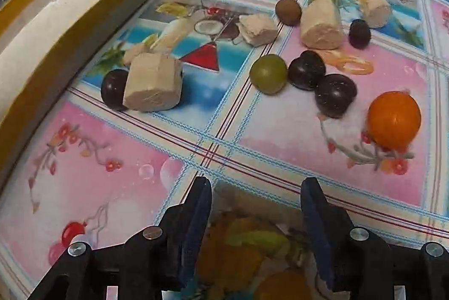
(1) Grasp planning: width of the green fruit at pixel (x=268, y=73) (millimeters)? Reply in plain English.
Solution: Looks like 25mm.
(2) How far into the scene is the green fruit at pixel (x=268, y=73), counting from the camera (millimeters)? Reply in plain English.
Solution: Maybe 160mm.
